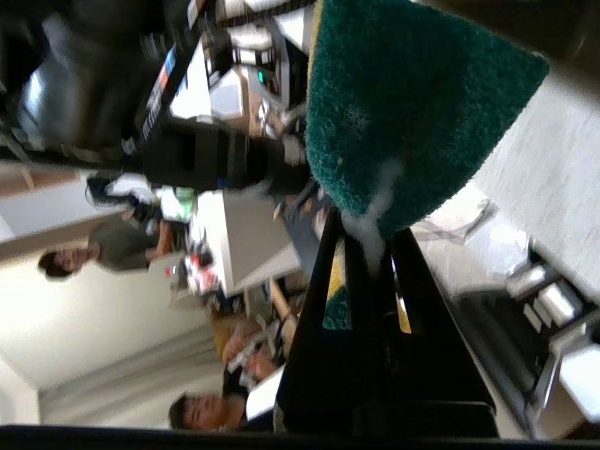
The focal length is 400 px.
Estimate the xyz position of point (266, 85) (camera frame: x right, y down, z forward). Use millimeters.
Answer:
(-177, -747, 2173)

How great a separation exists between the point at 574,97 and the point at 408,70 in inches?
7.71

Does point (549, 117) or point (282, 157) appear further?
point (282, 157)

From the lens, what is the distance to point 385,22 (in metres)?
0.087

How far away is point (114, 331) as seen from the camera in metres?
3.820

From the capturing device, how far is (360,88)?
0.296 feet

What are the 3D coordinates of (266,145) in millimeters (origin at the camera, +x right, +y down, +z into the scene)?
(-41, -98, 504)

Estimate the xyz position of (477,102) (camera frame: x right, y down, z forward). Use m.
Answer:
(0.040, -0.028, 0.089)

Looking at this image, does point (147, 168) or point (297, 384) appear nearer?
point (297, 384)

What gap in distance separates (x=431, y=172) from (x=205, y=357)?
426.5 cm

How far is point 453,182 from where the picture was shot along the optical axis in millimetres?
94

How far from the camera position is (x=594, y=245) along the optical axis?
232mm

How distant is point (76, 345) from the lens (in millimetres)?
3742

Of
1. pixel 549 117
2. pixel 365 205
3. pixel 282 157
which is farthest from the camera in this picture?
pixel 282 157

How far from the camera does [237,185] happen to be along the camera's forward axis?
47.8 cm

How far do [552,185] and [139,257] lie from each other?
124.64 inches

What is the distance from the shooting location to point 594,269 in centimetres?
23.5

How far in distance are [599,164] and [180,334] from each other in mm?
4334

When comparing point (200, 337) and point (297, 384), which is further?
point (200, 337)

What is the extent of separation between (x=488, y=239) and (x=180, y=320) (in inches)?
139.43

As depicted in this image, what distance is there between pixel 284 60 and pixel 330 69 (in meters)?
1.983

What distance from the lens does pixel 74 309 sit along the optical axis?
354.2 cm

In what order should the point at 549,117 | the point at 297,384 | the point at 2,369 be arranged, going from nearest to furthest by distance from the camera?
the point at 297,384 < the point at 549,117 < the point at 2,369
